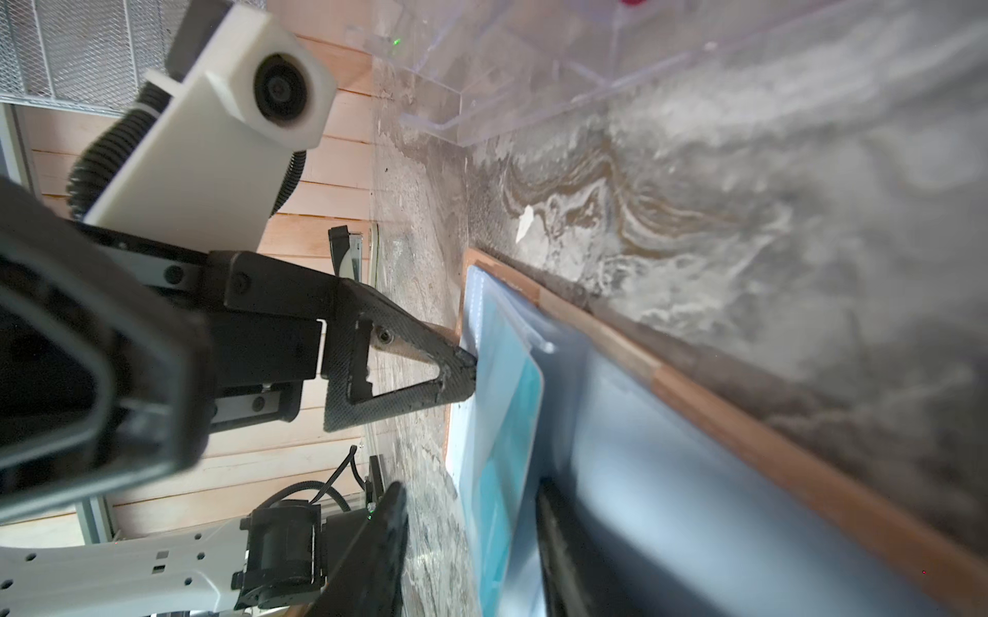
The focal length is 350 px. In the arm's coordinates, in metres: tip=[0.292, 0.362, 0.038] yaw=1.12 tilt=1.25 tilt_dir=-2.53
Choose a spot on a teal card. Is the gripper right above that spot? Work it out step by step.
Teal card: at (508, 427)
Going straight down, the gripper lands at: (507, 491)
Gap right in the image: about 0.000 m
Gap up in the image: about 0.017 m
Image right, in the arm's axes = (cos(yaw), sin(yaw)) = (cos(1.12), sin(1.12)) = (0.436, 0.900)
Image up, in the arm's axes = (-sin(yaw), cos(yaw)) = (-0.900, 0.436)
Move = gap right * image right + gap up * image up = 0.000 * (0.436, 0.900) + 0.017 * (-0.900, 0.436) = (-0.015, 0.007) m
New position = tip + move = (0.292, 0.362) + (-0.015, 0.007) = (0.277, 0.369) m
Distance to move = sqrt((-0.015)^2 + 0.007^2) = 0.017 m
Lined up (within 0.02 m)? 0.017 < 0.02, so yes
